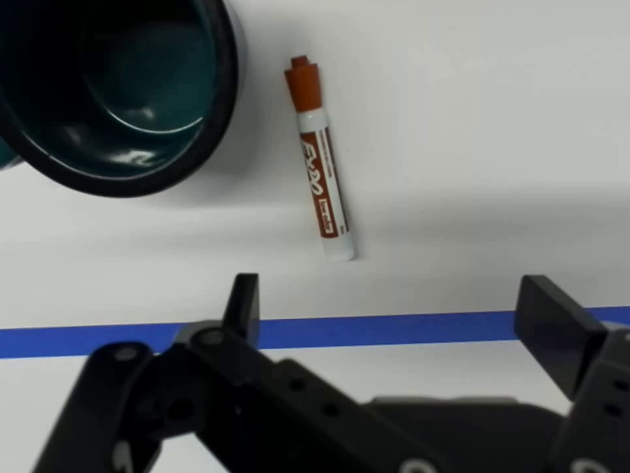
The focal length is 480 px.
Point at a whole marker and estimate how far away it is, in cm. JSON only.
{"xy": [321, 164], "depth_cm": 27.8}
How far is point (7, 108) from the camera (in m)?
0.182
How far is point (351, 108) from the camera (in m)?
0.278
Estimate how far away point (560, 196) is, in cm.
30.1
